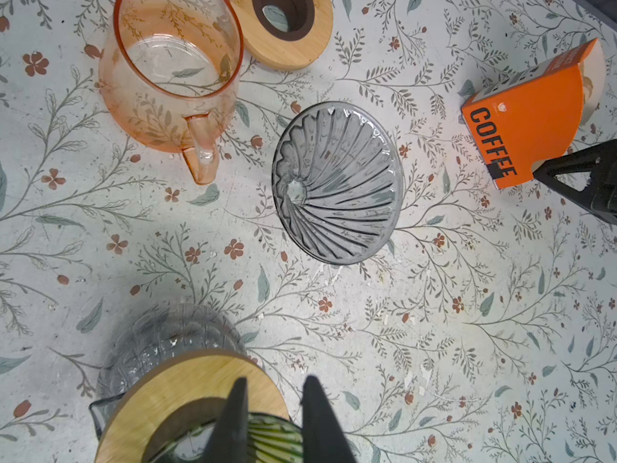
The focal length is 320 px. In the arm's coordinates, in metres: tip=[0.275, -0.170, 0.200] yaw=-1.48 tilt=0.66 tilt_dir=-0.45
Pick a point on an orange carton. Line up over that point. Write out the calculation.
Orange carton: pixel (525, 116)
Where the gripper would land: (186, 298)
Error right in the picture ≈ 0.342 m
Error up in the picture ≈ 0.170 m
Picture right, in the arm's axes = (cos(yaw), sin(yaw)) = (cos(-1.48), sin(-1.48)) = (0.091, -0.996)
Picture up, in the arm's axes = (-sin(yaw), cos(yaw)) = (0.996, 0.091)
Move = error right * picture right + error up * picture up = 0.342 * (0.091, -0.996) + 0.170 * (0.996, 0.091) = (0.200, -0.325) m
New position = tip + move = (0.275, -0.170) + (0.200, -0.325) = (0.475, -0.495) m
Length of the move = sqrt(0.200^2 + (-0.325)^2) = 0.382 m
Lined up to begin with (within 0.02 m)? 0.382 >= 0.02, so no
